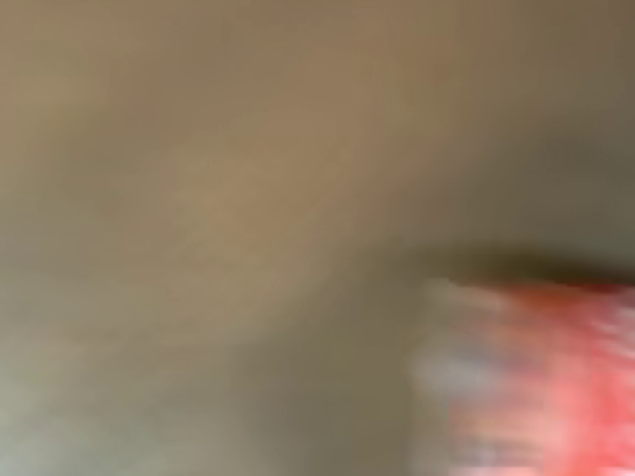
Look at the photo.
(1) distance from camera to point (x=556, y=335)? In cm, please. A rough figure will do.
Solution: 17
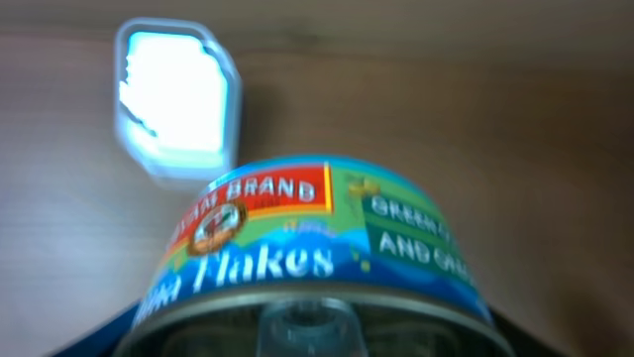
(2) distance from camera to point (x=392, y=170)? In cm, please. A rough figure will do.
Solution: 36
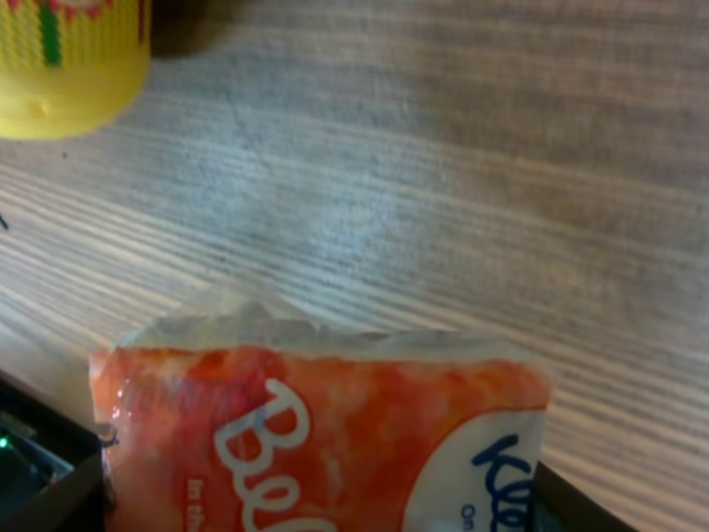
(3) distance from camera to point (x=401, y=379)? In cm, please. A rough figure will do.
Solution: 7
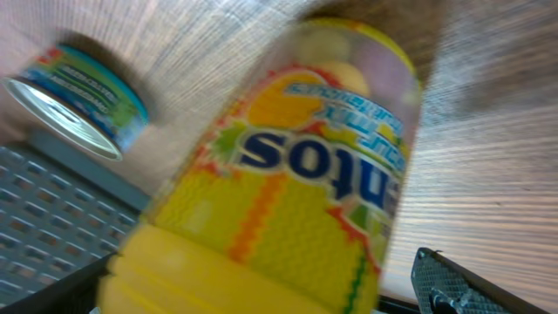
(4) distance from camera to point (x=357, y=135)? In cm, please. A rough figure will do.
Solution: 7
